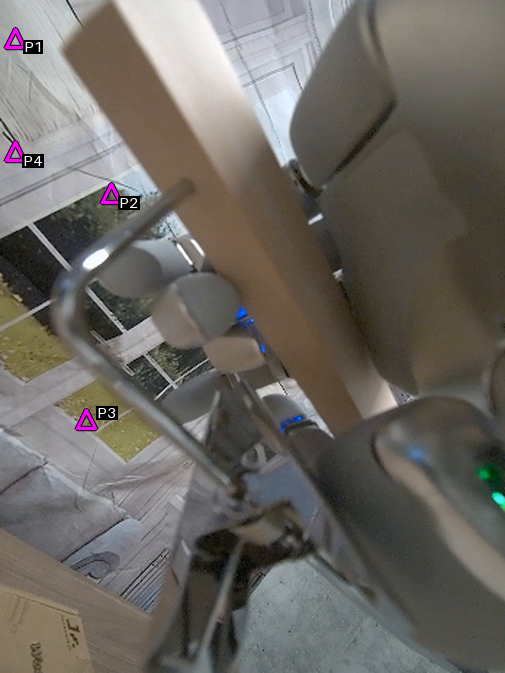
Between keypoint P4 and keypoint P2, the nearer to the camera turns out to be keypoint P4.
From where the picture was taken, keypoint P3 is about 46 cm away.
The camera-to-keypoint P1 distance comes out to 27 cm.
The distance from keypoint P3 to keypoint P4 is 33 cm.
